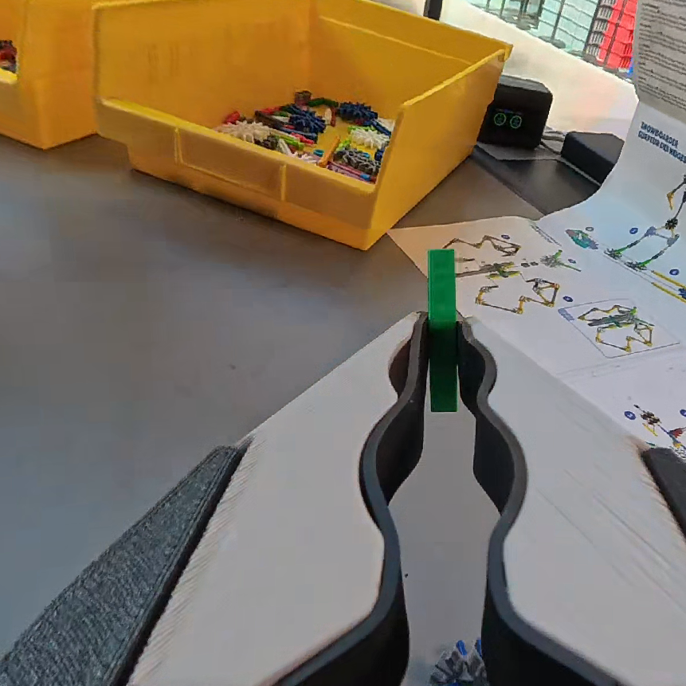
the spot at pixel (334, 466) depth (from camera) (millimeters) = 93
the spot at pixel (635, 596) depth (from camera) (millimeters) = 67
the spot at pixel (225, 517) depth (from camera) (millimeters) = 86
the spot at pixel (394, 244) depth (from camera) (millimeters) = 470
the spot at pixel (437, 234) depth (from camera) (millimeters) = 486
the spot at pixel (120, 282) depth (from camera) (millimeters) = 388
